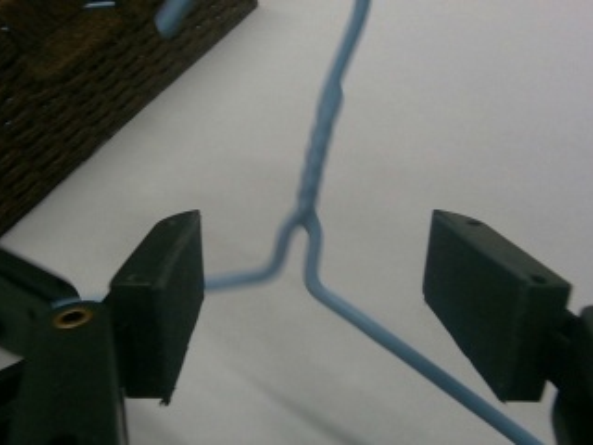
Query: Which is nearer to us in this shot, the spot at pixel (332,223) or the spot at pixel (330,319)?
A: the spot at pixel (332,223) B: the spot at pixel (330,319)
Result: B
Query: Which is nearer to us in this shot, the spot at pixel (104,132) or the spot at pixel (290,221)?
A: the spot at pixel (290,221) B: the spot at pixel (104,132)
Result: A
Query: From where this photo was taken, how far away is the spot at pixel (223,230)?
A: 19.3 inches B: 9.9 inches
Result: B
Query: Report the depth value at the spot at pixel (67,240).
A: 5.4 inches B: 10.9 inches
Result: B
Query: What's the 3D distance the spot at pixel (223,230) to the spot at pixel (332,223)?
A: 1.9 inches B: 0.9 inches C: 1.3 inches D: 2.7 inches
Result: D
